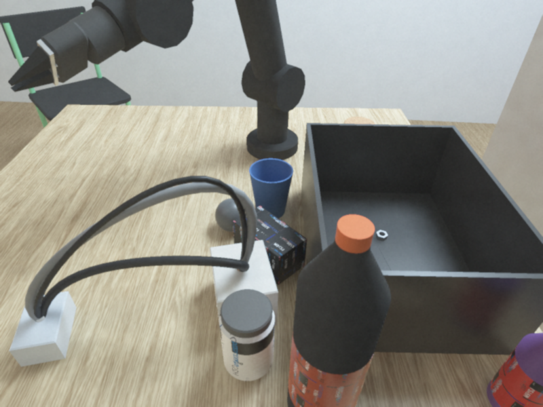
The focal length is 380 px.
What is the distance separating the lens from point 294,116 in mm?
1176

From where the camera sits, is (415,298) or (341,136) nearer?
(415,298)

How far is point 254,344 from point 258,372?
0.232 feet

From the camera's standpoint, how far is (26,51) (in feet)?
6.612

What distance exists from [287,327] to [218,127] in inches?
27.32

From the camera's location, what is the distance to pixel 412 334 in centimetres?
53.0

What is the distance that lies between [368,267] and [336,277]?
0.091 feet

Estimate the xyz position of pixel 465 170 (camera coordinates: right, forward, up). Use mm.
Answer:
(361, 703, 61)

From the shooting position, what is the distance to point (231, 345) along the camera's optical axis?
47.0 cm

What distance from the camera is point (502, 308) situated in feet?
1.606

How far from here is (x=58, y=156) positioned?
0.973 meters

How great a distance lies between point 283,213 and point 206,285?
23.2cm

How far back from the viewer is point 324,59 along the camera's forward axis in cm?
272.4

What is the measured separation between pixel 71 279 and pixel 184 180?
0.791 feet

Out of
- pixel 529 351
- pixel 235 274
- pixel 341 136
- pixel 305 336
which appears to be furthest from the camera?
pixel 341 136

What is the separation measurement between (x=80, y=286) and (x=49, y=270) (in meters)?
0.171

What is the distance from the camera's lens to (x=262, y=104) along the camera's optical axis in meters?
0.908

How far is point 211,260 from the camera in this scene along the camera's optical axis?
508 mm

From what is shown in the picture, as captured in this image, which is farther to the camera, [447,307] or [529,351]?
[447,307]

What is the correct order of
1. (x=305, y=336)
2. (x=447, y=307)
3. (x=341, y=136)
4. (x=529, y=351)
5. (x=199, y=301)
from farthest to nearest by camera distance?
(x=341, y=136) → (x=199, y=301) → (x=447, y=307) → (x=529, y=351) → (x=305, y=336)

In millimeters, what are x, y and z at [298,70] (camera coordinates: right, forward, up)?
(61, 867, 304)

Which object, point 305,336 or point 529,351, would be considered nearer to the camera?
point 305,336

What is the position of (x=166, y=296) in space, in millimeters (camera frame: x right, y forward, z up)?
(-175, 632, -156)
